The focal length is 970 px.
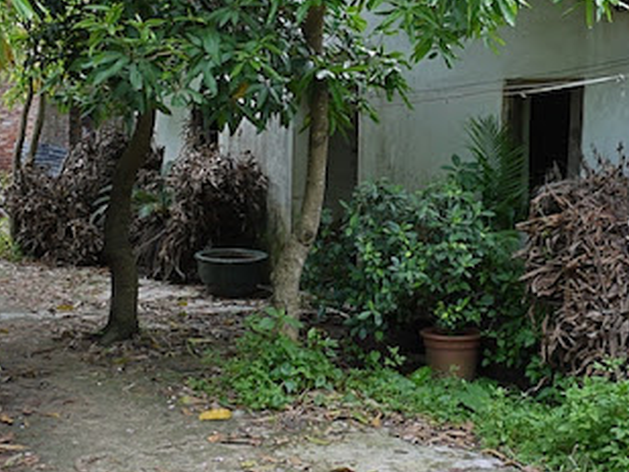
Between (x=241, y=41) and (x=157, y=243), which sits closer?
(x=241, y=41)

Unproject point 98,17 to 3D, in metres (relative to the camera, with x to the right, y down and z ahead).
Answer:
(-1.43, -1.45, 6.30)

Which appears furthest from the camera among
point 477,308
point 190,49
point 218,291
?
point 218,291

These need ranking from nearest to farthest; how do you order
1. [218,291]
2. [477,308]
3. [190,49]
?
[190,49]
[477,308]
[218,291]

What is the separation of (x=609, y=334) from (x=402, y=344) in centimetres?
221

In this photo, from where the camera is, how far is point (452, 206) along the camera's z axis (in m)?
7.27

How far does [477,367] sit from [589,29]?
2845 mm

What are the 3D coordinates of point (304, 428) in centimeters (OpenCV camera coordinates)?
(-6, 118, 609)

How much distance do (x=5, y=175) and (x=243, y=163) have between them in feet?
17.4

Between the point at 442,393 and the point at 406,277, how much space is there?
0.84 m

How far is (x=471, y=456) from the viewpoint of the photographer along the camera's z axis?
19.0 feet

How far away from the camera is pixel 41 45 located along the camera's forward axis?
7.23 meters

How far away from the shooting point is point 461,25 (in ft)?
18.8

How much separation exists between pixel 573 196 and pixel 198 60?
2803mm

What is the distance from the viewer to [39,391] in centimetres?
668

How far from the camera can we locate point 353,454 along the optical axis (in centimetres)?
571

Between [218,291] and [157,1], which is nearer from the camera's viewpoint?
[157,1]

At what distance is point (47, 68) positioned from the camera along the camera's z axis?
7.31 meters

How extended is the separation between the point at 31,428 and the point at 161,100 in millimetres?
2144

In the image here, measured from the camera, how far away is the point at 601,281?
6229 mm

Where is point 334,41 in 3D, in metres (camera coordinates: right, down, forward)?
(0.19, -1.78, 8.76)

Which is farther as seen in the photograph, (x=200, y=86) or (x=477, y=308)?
(x=477, y=308)

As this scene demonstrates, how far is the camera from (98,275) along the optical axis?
1143cm
